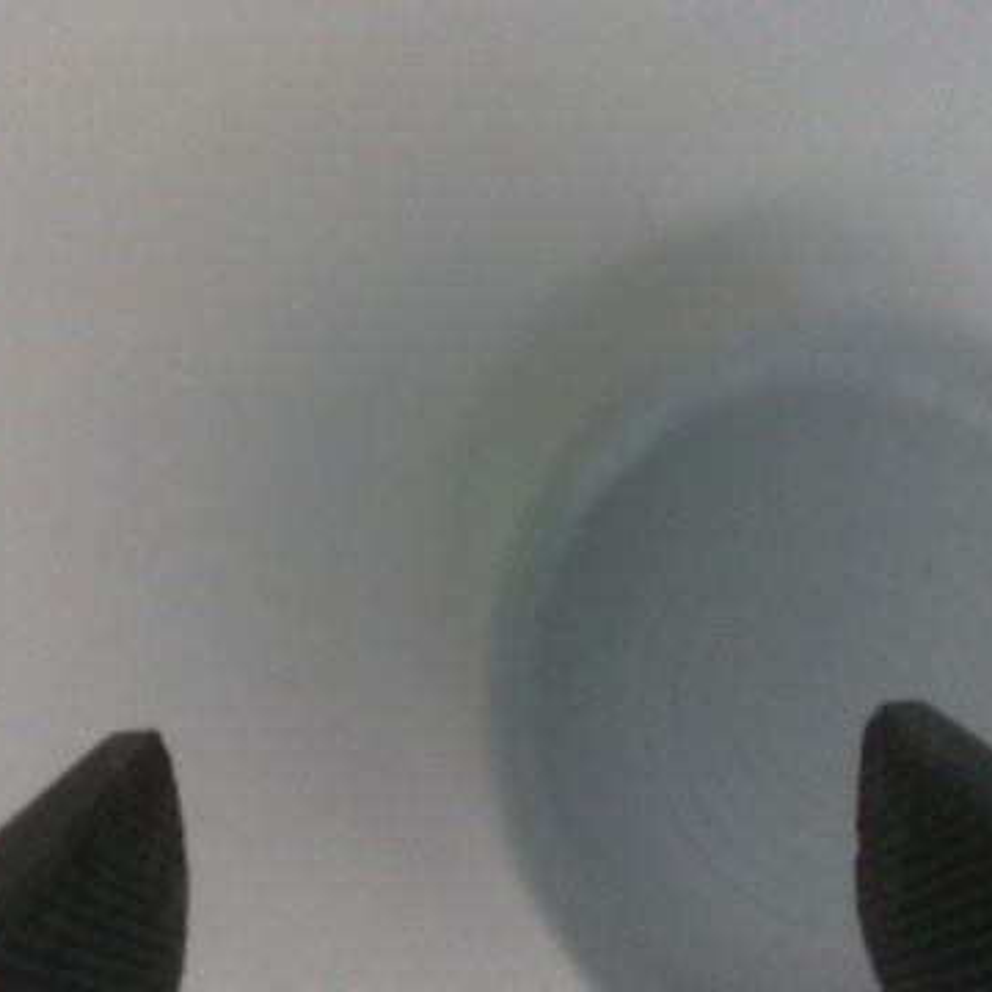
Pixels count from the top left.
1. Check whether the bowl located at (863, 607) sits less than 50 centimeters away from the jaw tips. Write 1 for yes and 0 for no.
1
